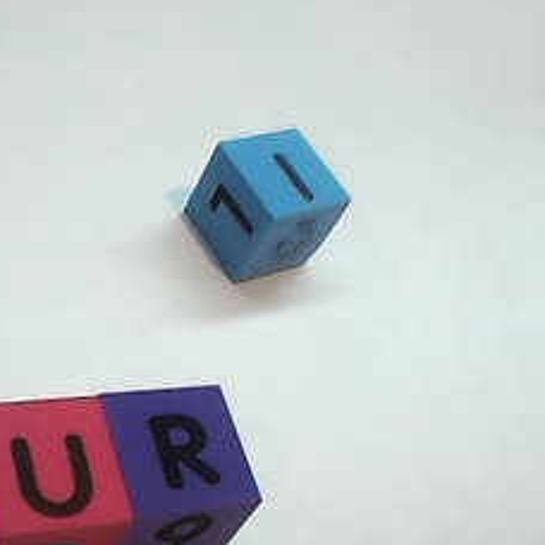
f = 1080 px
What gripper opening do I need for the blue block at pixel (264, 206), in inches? 2.7 in or so.
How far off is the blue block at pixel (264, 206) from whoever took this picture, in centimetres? Estimated at 50.1 cm.
